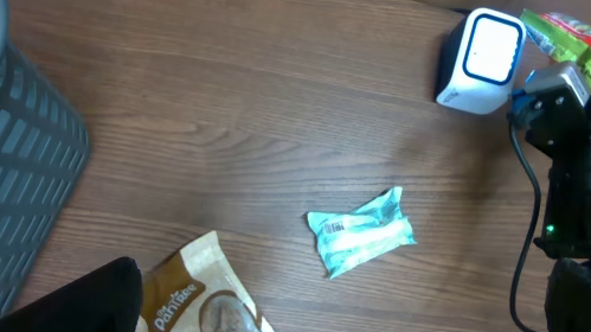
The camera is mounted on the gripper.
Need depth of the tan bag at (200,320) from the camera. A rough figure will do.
About 0.40m
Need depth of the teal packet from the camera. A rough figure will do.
About 0.49m
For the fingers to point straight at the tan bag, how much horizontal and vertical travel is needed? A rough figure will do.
Left by 0.15m / down by 0.27m
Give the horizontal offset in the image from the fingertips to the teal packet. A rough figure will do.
Right by 0.02m
